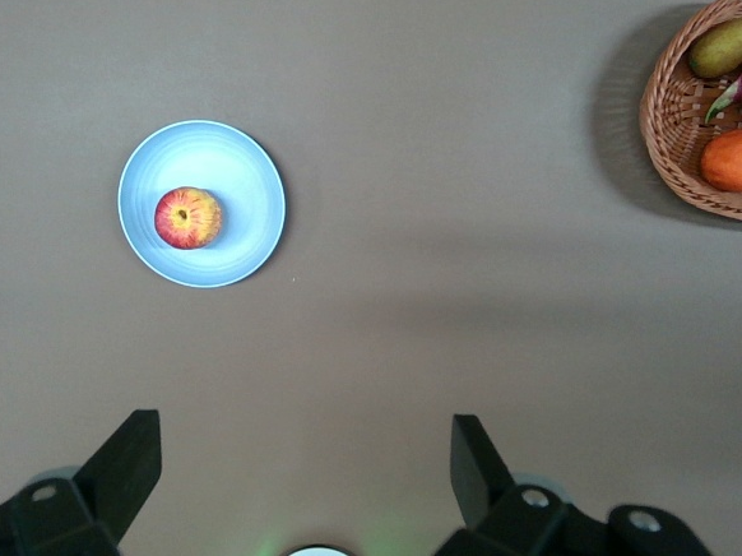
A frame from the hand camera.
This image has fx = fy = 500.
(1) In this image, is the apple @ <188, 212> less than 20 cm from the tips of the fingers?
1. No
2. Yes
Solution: 1
